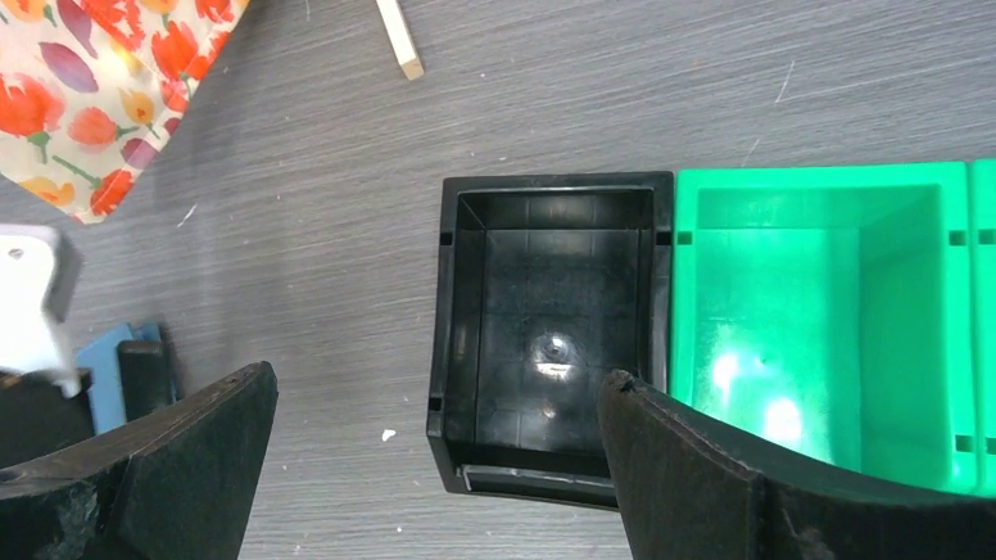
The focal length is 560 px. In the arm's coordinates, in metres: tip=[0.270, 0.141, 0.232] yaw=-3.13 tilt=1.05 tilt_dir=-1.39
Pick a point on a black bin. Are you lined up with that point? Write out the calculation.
Black bin: at (555, 240)
Spot straight below the gripper: (534, 393)
Gap right in the image ≈ 0.016 m
Gap up in the image ≈ 0.098 m
Image right, in the arm's axes = (cos(yaw), sin(yaw)) = (cos(-3.13), sin(-3.13)) = (-1.000, -0.012)
Image up, in the arm's axes = (-sin(yaw), cos(yaw)) = (0.012, -1.000)
Move = gap right × image right + gap up × image up = 0.016 × (-1.000, -0.012) + 0.098 × (0.012, -1.000) = (-0.015, -0.098) m
New position = tip + move = (0.270, 0.141) + (-0.015, -0.098) = (0.255, 0.043) m
Distance to move = √((-0.015)² + (-0.098)²) = 0.099 m
Lined up (within 0.02 m)? 0.099 ≥ 0.02, so no
